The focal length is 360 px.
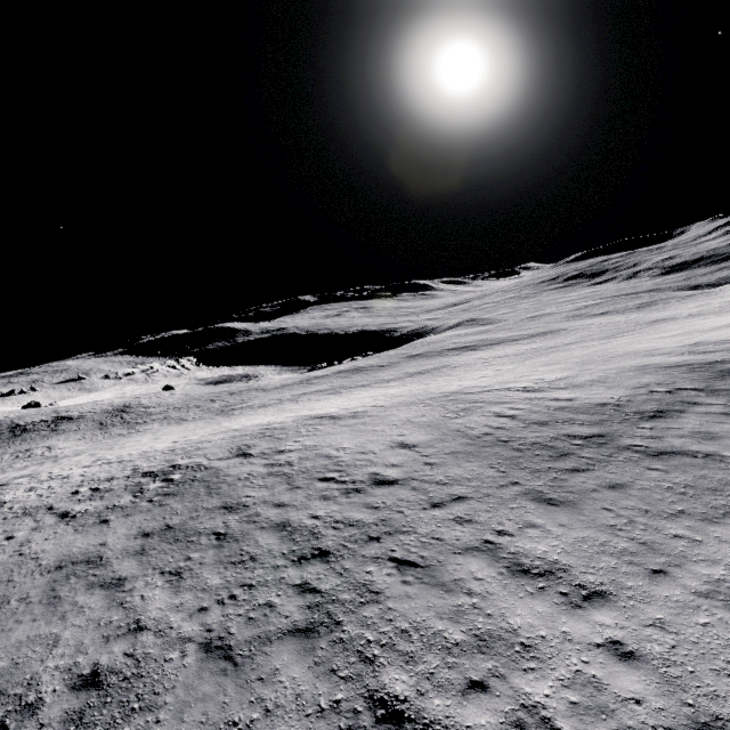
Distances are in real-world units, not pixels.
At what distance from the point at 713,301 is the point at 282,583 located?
65.5 meters

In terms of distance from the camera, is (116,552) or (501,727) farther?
(116,552)

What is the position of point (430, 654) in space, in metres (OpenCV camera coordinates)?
(1.09, 4.82, 6.09)

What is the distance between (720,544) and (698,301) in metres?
62.8

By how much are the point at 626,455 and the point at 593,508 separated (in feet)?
10.4

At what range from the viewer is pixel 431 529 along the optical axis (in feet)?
30.4

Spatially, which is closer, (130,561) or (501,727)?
(501,727)

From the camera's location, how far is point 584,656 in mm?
5578

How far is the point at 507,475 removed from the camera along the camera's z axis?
11.2 metres

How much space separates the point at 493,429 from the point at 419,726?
11.1 meters

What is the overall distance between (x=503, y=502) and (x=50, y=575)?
41.8 feet

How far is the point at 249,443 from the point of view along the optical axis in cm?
1983

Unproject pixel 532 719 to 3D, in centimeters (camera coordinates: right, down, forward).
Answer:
(225, 476, 491)

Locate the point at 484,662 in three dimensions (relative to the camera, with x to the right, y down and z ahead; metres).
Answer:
(1.89, 4.72, 5.80)

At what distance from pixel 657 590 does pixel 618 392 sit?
39.3 ft

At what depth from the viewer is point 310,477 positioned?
13562 mm

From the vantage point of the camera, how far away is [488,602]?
270 inches

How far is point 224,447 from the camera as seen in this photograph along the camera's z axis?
1989 cm

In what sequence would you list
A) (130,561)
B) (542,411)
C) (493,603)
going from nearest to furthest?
1. (493,603)
2. (130,561)
3. (542,411)

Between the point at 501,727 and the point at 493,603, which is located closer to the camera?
the point at 501,727

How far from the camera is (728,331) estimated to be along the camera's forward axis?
23328mm

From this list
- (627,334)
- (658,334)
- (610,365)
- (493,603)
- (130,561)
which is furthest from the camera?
(627,334)

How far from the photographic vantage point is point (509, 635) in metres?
6.14
